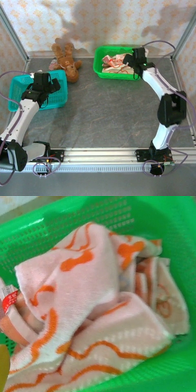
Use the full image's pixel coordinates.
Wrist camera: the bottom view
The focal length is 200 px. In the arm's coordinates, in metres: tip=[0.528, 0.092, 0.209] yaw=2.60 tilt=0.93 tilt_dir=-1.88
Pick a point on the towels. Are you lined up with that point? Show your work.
Towels: at (96, 310)
Going straight down, the gripper lands at: (145, 363)
Gap right in the picture: about -0.046 m
Gap up in the picture: about 0.053 m
Picture right, in the arm's axes = (cos(yaw), sin(yaw)) = (cos(2.60), sin(2.60)) = (-0.857, 0.516)
Picture up, in the arm's axes = (-sin(yaw), cos(yaw)) = (-0.516, -0.857)
Move = gap right * picture right + gap up * picture up = -0.046 * (-0.857, 0.516) + 0.053 * (-0.516, -0.857) = (0.012, -0.069) m
Goal = tip + move = (0.528, 0.092) + (0.012, -0.069) = (0.540, 0.023) m
Length of the move = sqrt(0.012^2 + (-0.069)^2) = 0.070 m
Lined up (within 0.02 m)? 0.070 >= 0.02, so no
